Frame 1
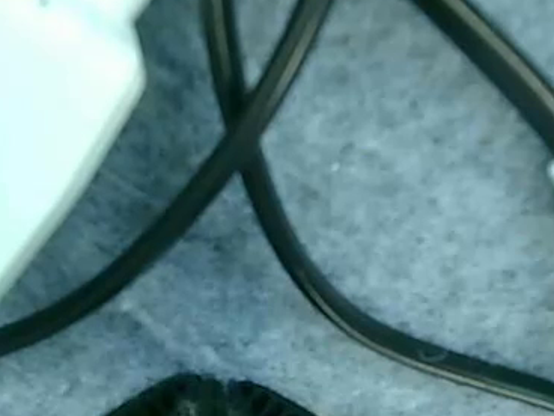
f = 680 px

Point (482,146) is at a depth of 0.109 m.
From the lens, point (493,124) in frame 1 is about 0.107 m away.
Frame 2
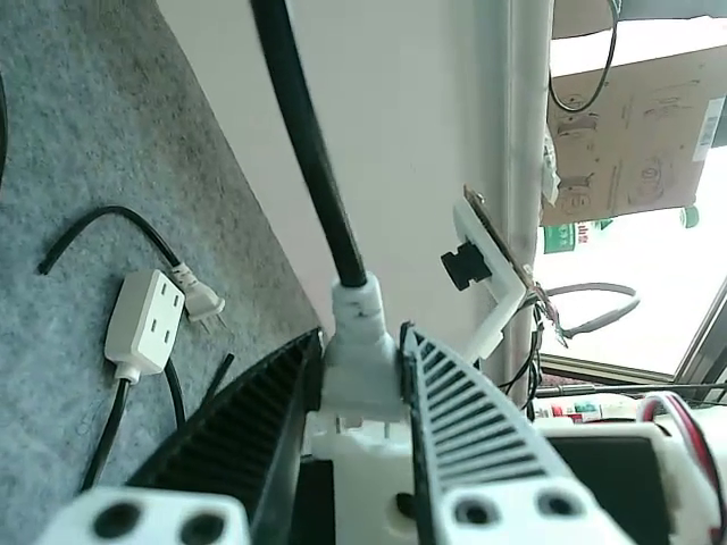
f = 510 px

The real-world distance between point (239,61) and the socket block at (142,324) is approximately 0.251 m.
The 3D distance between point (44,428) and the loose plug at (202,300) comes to 0.139 m.
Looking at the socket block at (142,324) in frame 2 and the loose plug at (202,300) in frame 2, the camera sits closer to the socket block.
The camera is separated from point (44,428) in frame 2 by 0.208 m.
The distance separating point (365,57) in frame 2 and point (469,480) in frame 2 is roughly 0.383 m.
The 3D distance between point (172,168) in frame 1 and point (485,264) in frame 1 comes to 0.056 m.
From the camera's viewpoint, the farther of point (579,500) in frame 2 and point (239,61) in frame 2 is point (239,61) in frame 2.
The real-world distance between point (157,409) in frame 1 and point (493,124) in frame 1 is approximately 0.070 m.
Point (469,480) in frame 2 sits 0.081 m from the camera.
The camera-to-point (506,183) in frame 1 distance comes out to 0.111 m.
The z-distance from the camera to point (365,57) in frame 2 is 0.406 m.
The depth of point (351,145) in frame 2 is 0.468 m.
